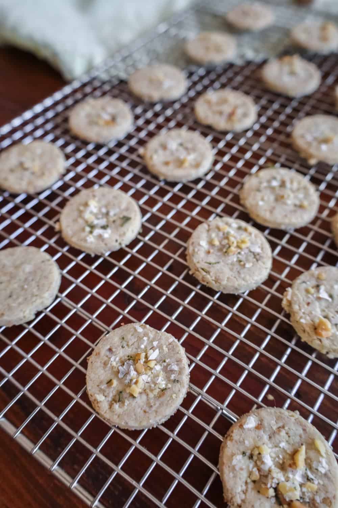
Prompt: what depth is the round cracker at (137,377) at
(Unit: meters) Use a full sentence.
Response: The camera sees the round cracker at (137,377) at a depth of 0.243 meters.

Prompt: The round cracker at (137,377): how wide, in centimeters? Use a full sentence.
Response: The span of the round cracker at (137,377) from edge to edge is 4.5 centimeters.

